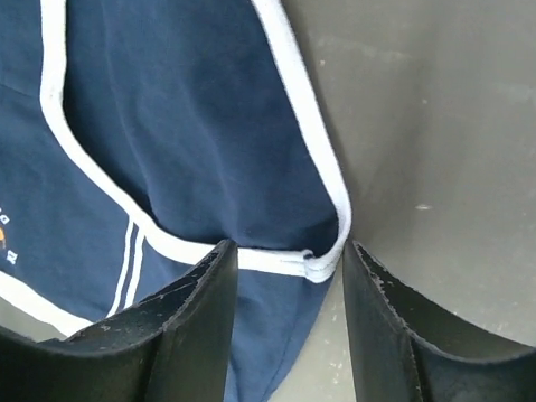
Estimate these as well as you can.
The axial distance from the jaws to the navy briefs at <167, 140> is 3.0 centimetres.
Aligning the TCP with the navy briefs at <167, 140> requires a shift to the left.
